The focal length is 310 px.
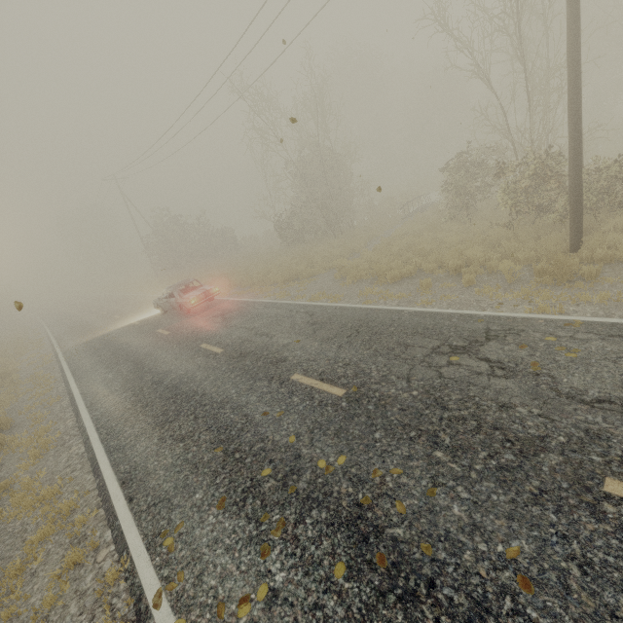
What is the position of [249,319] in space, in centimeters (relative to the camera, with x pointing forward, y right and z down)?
(1150, -228, 31)

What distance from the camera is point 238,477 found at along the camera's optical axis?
4695 millimetres

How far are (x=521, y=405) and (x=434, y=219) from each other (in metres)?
15.5

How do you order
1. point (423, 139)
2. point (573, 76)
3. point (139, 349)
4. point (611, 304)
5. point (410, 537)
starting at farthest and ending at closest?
point (423, 139), point (139, 349), point (573, 76), point (611, 304), point (410, 537)

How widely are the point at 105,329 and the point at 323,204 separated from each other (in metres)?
16.7

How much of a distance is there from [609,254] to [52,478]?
13.7 metres

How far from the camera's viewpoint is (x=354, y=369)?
629 centimetres

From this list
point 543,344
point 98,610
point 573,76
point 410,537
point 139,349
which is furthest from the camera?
point 139,349

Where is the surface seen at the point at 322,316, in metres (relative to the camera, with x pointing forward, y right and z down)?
(9.59, 0.34, 0.16)

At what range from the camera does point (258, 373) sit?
741cm

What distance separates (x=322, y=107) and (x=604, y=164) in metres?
16.2

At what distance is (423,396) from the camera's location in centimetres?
496

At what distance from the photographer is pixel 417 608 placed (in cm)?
269

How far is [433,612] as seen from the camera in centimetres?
263

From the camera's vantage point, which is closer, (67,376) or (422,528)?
(422,528)

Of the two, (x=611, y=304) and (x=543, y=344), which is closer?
(x=543, y=344)

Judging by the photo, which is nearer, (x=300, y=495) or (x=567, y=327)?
(x=300, y=495)

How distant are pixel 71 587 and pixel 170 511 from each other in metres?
1.44

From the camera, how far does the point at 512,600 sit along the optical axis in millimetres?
2537

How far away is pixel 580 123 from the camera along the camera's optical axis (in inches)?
307

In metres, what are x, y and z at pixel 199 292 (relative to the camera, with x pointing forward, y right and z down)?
(14.90, -5.38, -0.91)
